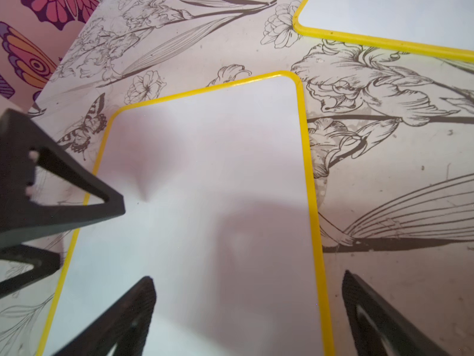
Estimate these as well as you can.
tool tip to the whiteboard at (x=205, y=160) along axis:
0.10 m
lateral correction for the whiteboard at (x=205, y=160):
Left
